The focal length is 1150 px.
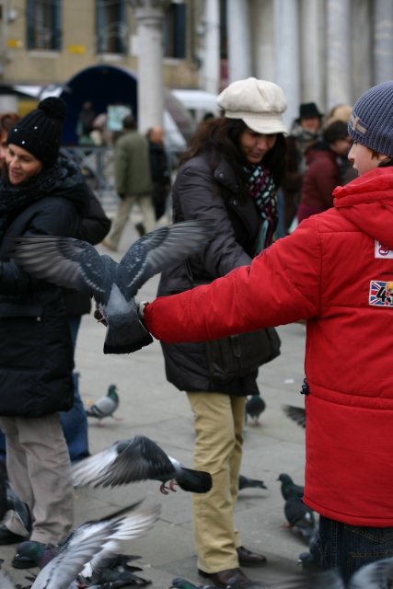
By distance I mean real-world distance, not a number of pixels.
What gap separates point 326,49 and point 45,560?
791 inches

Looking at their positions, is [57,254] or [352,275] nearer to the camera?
[352,275]

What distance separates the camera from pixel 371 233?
9.99ft

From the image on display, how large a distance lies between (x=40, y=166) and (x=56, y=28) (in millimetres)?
33721

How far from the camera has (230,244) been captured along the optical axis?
4.58 metres

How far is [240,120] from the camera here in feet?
15.8

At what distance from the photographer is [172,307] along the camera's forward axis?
3314 millimetres

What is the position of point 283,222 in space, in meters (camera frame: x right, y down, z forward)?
(0.90, -0.74, 11.88)

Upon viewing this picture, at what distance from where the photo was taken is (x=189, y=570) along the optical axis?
5.04 metres

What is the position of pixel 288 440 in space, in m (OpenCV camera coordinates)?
(0.57, 0.90, 7.12)

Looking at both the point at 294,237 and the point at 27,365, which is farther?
the point at 27,365

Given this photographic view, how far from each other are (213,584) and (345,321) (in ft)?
6.93

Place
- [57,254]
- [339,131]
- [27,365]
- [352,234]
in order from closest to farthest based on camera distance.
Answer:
[352,234], [57,254], [27,365], [339,131]

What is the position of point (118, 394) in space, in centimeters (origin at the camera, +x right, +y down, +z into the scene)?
(-56, 72, 827)

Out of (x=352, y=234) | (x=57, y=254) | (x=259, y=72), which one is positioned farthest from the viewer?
(x=259, y=72)

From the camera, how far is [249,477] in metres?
6.34

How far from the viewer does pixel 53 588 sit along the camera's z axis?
358 centimetres

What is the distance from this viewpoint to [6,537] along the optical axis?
5387mm

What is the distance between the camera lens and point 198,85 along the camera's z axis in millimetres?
41375

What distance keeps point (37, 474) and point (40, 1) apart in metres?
33.5

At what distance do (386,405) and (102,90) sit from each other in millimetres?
31483

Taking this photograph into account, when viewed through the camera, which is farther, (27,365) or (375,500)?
(27,365)

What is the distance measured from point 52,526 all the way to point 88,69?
28.8 m
